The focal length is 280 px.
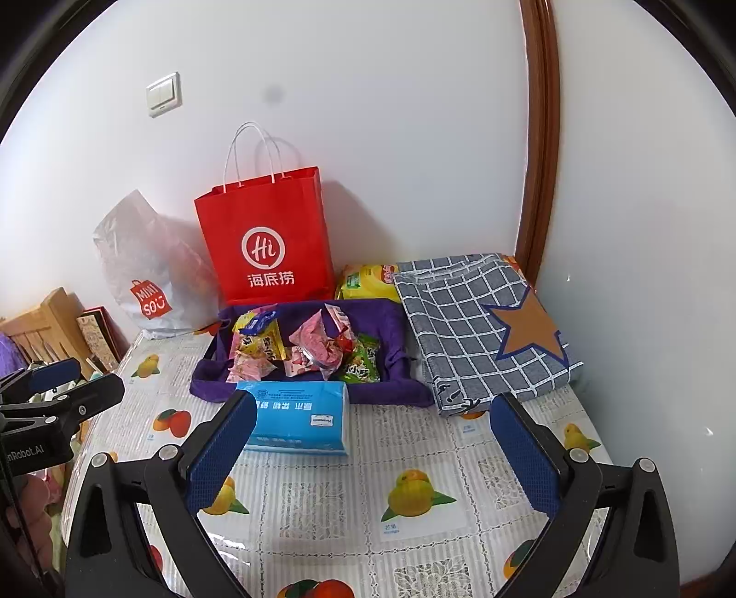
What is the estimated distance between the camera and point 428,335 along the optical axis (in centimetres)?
42.5

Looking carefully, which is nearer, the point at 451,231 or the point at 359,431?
the point at 359,431

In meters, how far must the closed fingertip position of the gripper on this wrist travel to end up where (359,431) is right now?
0.26

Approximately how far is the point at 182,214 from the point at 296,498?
1.985ft

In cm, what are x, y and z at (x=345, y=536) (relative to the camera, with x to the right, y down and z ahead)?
(-2.9, 24.1, 23.7)

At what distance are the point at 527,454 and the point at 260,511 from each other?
32.2cm

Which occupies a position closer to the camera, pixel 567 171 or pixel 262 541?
pixel 262 541

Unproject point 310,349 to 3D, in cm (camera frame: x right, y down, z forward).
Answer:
(-8.7, 5.1, 39.1)

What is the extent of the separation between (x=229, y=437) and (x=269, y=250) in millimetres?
446

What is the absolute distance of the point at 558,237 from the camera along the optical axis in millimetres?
519

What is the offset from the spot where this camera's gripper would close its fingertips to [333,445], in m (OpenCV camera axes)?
(-0.047, 0.116, 0.171)

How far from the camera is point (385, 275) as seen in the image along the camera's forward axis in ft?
1.92

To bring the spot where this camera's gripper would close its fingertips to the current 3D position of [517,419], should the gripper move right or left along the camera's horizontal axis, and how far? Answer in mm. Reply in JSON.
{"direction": "right", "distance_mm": 48}

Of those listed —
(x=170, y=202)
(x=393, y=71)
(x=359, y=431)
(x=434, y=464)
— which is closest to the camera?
(x=434, y=464)

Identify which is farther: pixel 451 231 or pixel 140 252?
pixel 451 231

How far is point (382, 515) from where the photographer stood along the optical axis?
0.26 meters

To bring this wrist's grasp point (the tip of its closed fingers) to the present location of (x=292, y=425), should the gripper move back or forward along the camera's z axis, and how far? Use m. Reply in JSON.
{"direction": "forward", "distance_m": 0.173}

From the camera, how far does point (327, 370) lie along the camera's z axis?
409 millimetres

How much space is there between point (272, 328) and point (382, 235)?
1.019 ft

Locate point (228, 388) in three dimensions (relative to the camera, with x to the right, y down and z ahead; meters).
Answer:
(-0.215, 0.112, 0.375)

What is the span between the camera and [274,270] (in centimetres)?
50.2

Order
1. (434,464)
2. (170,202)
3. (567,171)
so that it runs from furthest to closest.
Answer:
(170,202) > (567,171) > (434,464)

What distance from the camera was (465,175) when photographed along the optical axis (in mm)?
531

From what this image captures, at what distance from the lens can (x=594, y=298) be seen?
0.43 m

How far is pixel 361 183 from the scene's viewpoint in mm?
529

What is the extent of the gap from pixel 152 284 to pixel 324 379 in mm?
392

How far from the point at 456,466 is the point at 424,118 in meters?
0.59
